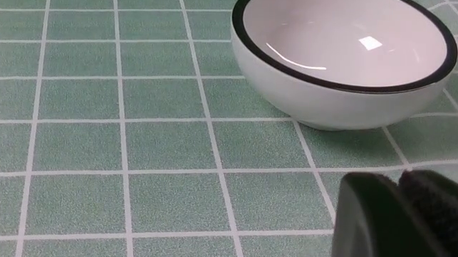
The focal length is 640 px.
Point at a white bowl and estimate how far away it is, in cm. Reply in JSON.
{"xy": [345, 53], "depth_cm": 36.4}
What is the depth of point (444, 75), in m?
0.307
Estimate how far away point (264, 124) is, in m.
0.352
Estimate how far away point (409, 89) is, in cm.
29.7
